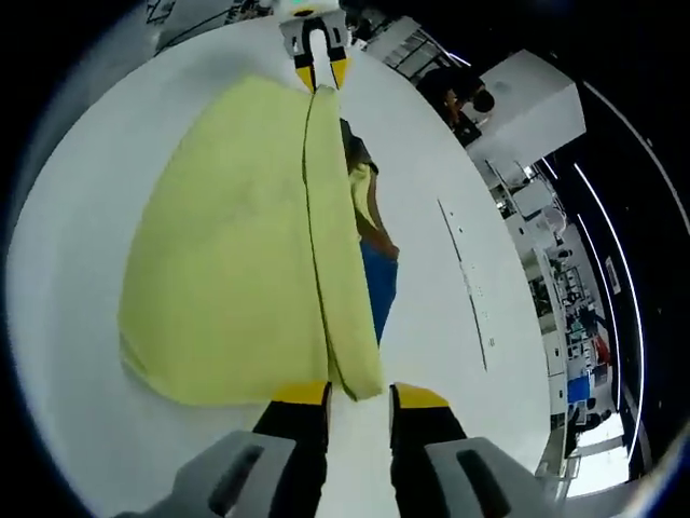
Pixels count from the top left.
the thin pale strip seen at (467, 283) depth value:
12.3 inches
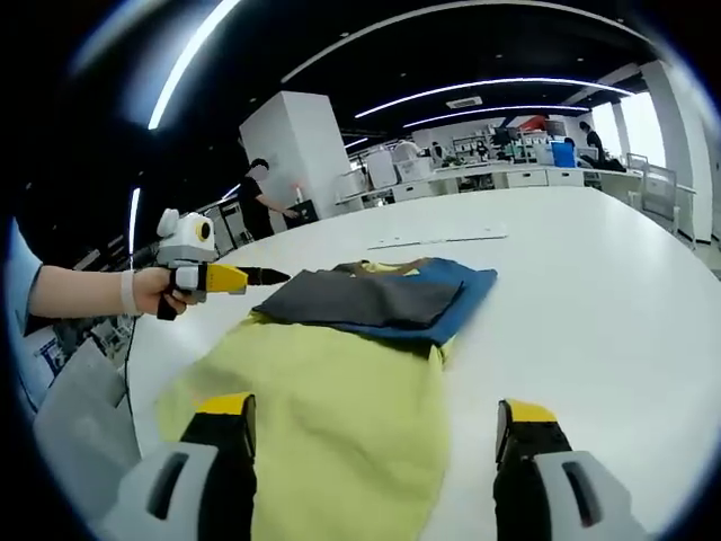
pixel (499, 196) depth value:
27.0 inches
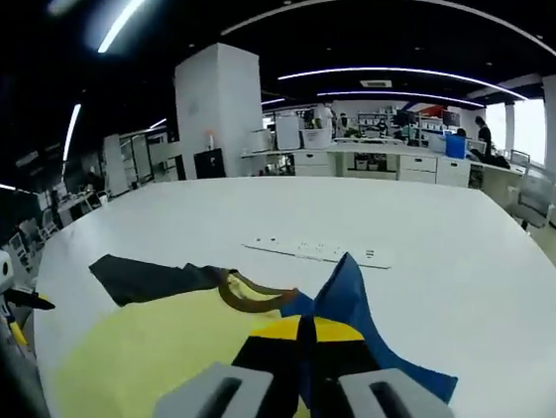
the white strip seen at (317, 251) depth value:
14.7 inches
